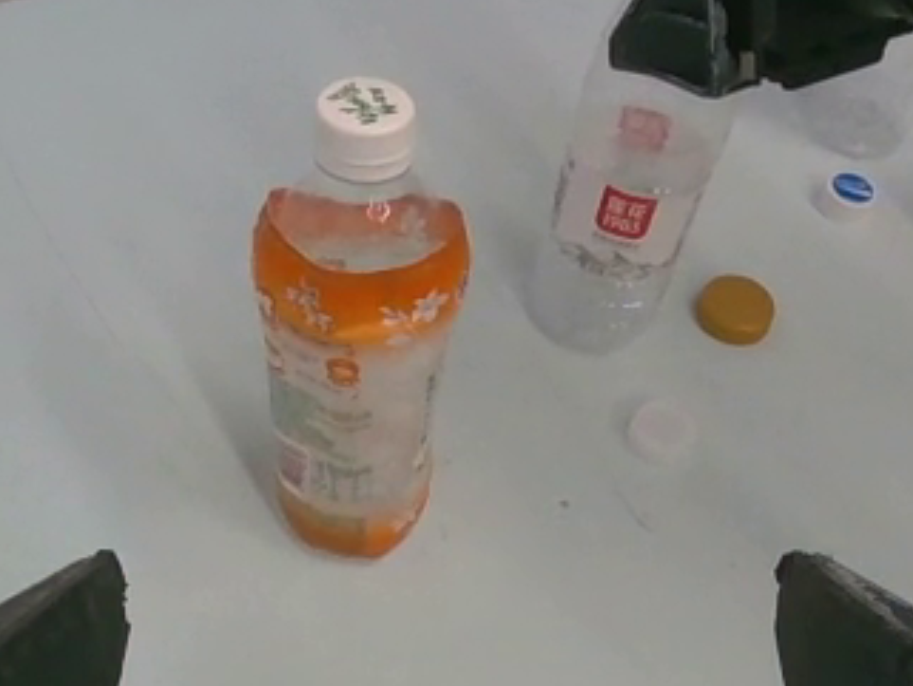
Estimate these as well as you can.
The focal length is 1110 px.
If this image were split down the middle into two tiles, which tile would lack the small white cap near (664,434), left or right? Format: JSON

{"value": "left"}

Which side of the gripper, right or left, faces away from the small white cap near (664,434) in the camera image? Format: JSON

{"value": "left"}

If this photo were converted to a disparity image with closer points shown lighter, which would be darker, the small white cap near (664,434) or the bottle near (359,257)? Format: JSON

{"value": "the small white cap"}

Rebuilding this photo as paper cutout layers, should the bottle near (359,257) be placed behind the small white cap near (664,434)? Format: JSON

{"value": "no"}

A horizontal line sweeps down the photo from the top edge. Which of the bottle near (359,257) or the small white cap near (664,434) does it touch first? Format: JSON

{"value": "the bottle"}

